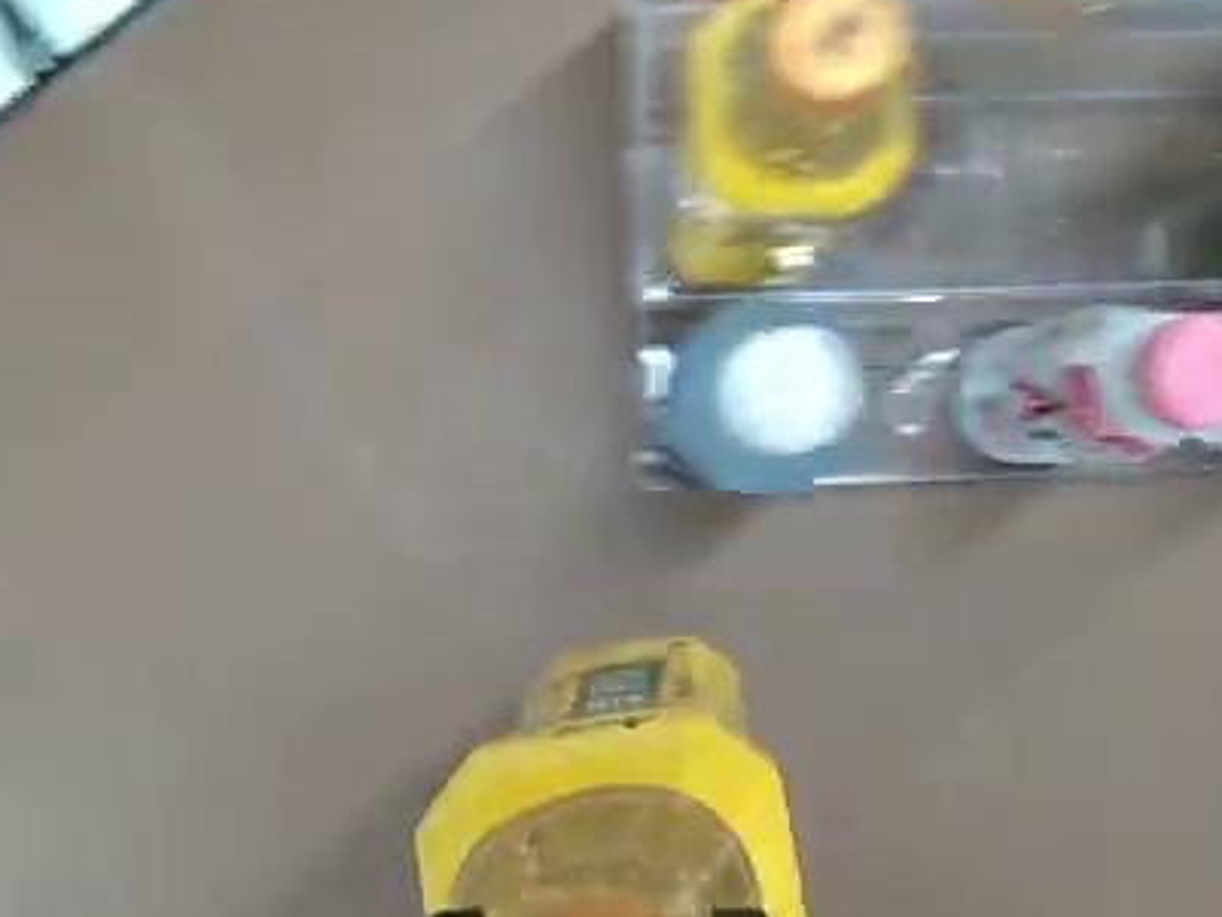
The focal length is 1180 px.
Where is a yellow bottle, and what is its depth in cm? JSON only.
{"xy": [799, 74], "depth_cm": 27.4}
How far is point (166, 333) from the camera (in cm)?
57.3
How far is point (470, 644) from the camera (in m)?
0.59
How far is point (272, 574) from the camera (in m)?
0.58
